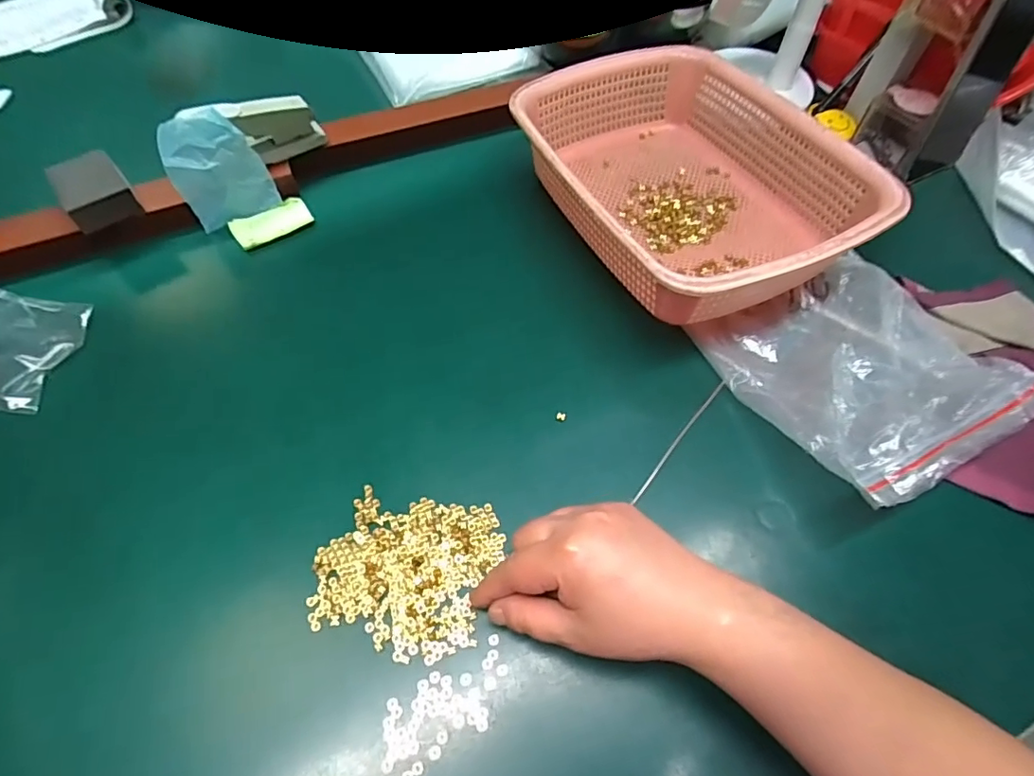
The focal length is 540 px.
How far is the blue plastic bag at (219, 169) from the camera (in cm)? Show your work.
Opposite edges: (180, 112), (245, 217)
Real size ~ 10.8 cm
Apparent size = sqrt((245 - 180)**2 + (217 - 112)**2) = 123 px
Distance from the camera = focal length * real size / apparent size = 540 * 10.8 / 123 = 47.4 cm
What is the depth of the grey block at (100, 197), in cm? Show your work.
Opposite edges: (77, 156), (112, 225)
Real size ~ 6.8 cm
Apparent size = sqrt((112 - 77)**2 + (225 - 156)**2) = 77 px
Distance from the camera = focal length * real size / apparent size = 540 * 6.8 / 77 = 47.7 cm
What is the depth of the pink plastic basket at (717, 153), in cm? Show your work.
Opposite edges: (632, 50), (788, 292)
Real size ~ 24.4 cm
Apparent size = sqrt((788 - 632)**2 + (292 - 50)**2) = 288 px
Distance from the camera = focal length * real size / apparent size = 540 * 24.4 / 288 = 45.8 cm
